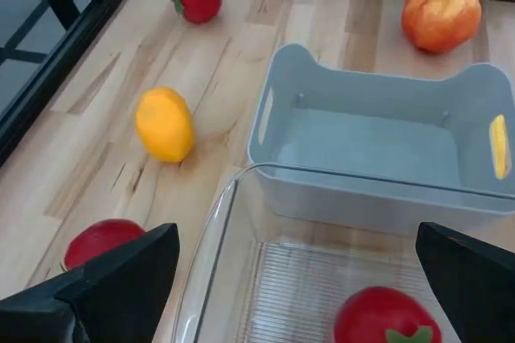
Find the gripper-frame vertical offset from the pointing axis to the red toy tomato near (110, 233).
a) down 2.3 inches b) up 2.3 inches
a
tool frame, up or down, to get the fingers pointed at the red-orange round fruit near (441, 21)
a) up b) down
a
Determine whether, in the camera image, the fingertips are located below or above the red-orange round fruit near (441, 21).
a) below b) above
a
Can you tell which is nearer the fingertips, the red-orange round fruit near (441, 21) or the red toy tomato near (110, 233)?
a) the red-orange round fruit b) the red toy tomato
b
